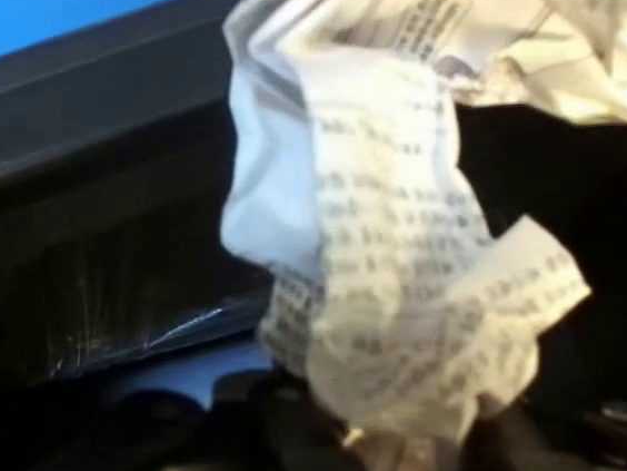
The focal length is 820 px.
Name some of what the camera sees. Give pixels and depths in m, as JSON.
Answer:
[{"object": "paper wad", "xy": [387, 175], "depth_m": 0.124}]

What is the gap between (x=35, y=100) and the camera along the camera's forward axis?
0.156 meters

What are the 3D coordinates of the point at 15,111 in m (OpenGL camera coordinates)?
(-0.059, 0.025, -0.155)

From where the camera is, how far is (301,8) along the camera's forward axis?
127 millimetres

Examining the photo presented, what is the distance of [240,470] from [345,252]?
3.5cm

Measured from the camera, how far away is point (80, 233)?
0.545 m

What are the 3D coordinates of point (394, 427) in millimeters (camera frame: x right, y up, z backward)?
(12, -29, -127)

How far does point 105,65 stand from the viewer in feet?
0.515

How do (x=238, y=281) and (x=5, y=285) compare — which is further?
(x=238, y=281)

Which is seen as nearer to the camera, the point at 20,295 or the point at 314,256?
the point at 314,256

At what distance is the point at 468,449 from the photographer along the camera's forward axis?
0.123m

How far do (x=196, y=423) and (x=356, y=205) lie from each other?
39mm

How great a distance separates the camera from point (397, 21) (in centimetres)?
13.1

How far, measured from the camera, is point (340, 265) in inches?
4.70

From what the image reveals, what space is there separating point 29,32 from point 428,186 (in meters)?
0.087

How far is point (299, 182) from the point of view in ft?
0.418

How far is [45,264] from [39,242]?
0.059ft

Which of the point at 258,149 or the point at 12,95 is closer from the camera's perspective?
the point at 258,149
